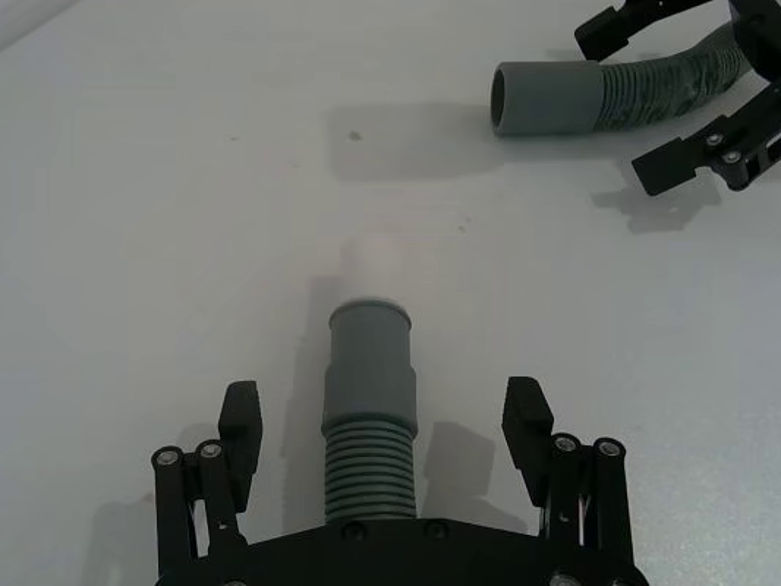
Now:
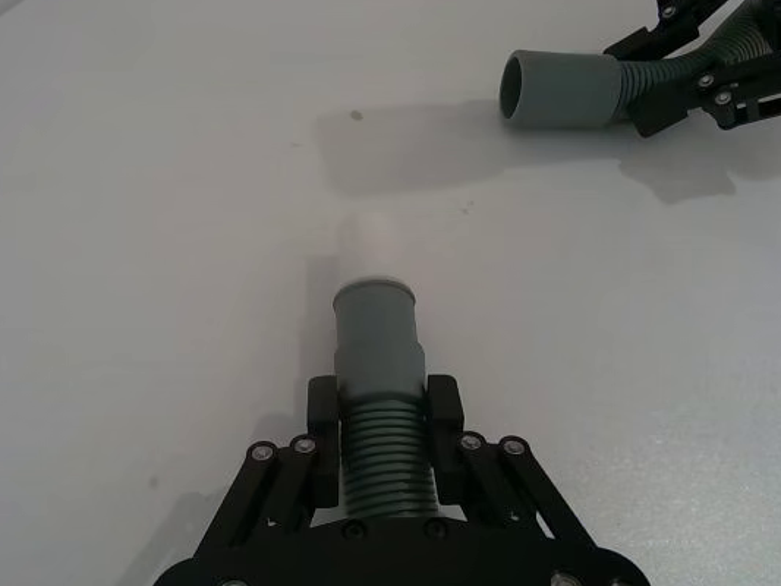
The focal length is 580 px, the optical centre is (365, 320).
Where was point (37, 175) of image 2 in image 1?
[41, 197]
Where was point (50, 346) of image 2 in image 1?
[49, 364]
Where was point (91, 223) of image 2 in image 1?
[92, 243]
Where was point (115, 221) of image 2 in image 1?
[115, 242]
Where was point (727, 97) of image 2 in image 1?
moved
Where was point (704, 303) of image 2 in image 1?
[701, 317]
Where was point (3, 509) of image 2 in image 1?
out of view
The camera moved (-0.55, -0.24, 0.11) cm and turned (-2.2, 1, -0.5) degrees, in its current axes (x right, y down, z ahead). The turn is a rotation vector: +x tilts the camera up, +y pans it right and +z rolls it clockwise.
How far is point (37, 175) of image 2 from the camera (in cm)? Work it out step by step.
Match in image 1: (41, 197)
Lens distortion: small
With the camera's turn undone = (41, 197) rotated by (2.2, -1, 0.5) degrees = (26, 169)
Parallax in x = 26 − 37 = -11 px
Pixels from centre = 26 − 365 = -339 px
Depth = (focal length × move right − pixels from centre × move ahead) / parallax = (580 × (-0.55) − (-339) × 0.11) / (-11) = (-319 − (-37.29)) / (-11) = -281.71 / (-11) = 25.6 cm
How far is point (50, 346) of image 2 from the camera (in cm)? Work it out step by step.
Match in image 1: (49, 364)
Lens distortion: small
With the camera's turn undone = (49, 364) rotated by (2.2, -1, 0.5) degrees = (36, 339)
Parallax in x = 36 − 50 = -14 px
Pixels from centre = 36 − 365 = -329 px
Depth = (focal length × move right − pixels from centre × move ahead) / parallax = (580 × (-0.55) − (-329) × 0.11) / (-14) = (-319 − (-36.19)) / (-14) = -282.81 / (-14) = 20.2 cm
